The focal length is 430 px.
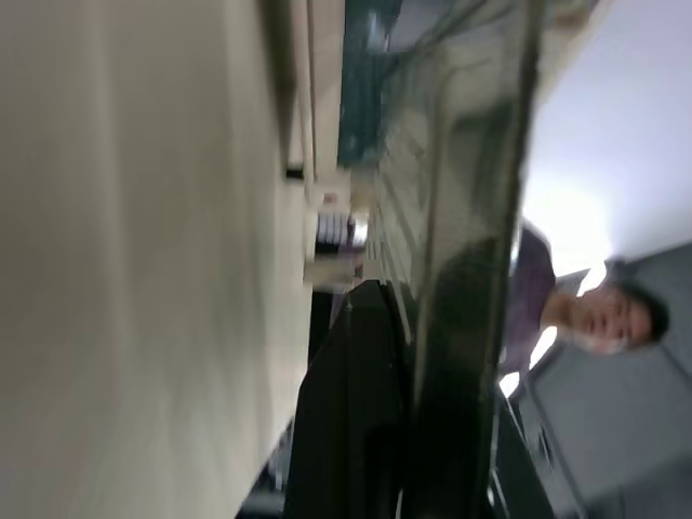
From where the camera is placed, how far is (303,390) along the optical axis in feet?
0.214

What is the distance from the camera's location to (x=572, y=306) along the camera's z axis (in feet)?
3.159

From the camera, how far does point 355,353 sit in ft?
0.214

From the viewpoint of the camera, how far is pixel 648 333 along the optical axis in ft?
3.086

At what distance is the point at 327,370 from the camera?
2.60 inches

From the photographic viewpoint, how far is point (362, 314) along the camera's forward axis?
0.071 m
